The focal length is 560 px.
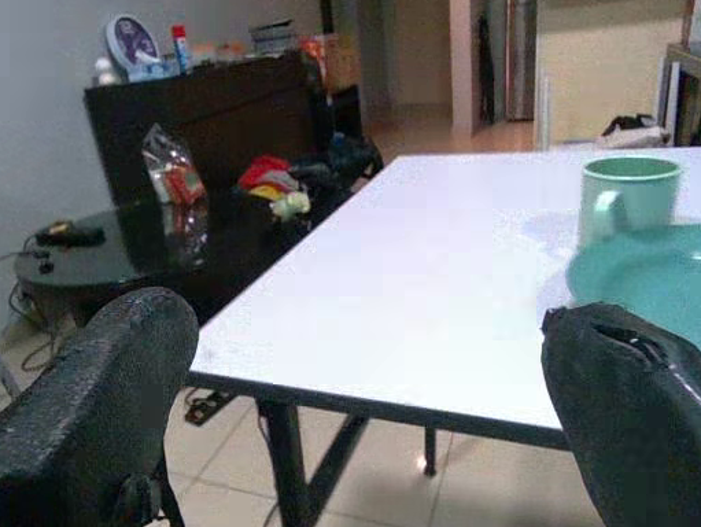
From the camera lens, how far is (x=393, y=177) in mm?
839

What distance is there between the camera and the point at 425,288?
0.49 meters

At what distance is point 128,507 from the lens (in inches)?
2.68

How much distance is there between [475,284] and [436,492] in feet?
2.28

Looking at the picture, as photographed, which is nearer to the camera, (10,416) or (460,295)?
(10,416)

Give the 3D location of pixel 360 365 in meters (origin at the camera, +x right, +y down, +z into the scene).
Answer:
(0.007, 0.072, 0.392)

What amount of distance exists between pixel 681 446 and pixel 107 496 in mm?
68

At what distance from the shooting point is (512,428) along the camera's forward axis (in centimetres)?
31.5

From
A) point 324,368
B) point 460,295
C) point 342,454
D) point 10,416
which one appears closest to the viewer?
point 10,416

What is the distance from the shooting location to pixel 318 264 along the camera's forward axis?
1.879 ft

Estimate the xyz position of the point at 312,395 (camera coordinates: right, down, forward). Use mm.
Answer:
(-25, 89, 372)

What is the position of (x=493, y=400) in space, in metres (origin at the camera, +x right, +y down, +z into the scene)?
(0.086, 0.082, 0.337)

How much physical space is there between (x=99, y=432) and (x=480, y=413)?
29.2 centimetres

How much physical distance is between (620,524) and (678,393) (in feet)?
0.08

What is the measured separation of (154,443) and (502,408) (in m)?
0.28

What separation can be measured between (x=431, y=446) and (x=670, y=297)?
77.5 centimetres

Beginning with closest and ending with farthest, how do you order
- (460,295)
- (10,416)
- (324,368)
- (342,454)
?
(10,416) < (324,368) < (460,295) < (342,454)

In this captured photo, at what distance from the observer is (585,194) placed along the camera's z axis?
18.99 inches

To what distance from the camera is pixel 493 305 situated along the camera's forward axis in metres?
0.45

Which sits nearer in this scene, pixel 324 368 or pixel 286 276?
pixel 324 368

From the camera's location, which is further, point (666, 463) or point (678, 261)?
point (678, 261)

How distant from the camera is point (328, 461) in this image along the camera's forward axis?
613 mm

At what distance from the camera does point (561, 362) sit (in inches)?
3.63
